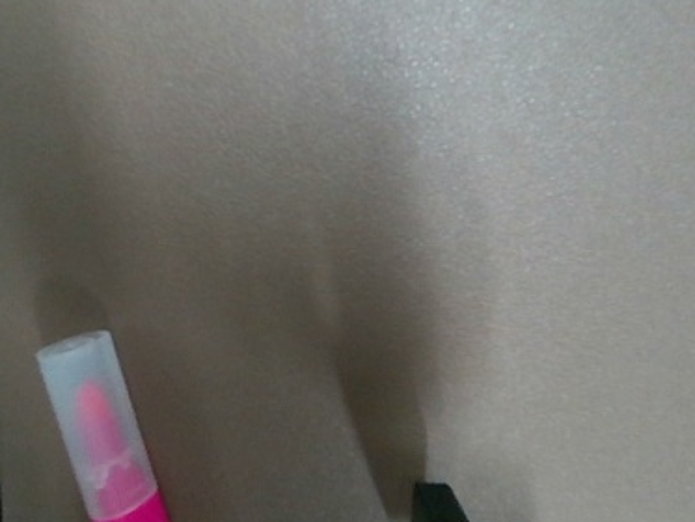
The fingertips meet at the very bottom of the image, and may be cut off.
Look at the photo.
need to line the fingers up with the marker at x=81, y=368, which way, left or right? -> left
